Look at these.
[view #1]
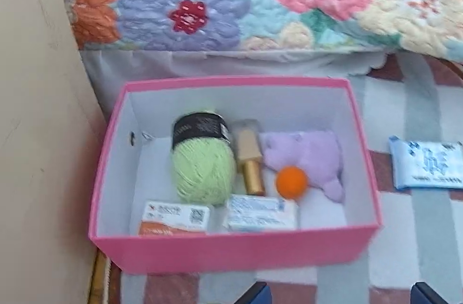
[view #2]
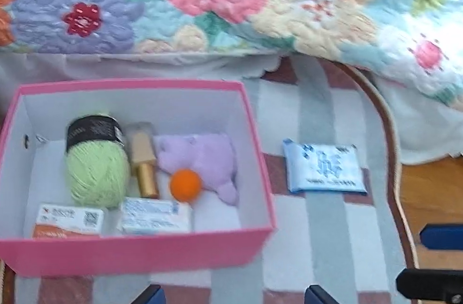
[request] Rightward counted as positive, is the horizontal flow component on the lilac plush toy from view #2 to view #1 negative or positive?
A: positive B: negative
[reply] A
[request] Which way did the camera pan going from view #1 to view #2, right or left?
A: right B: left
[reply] A
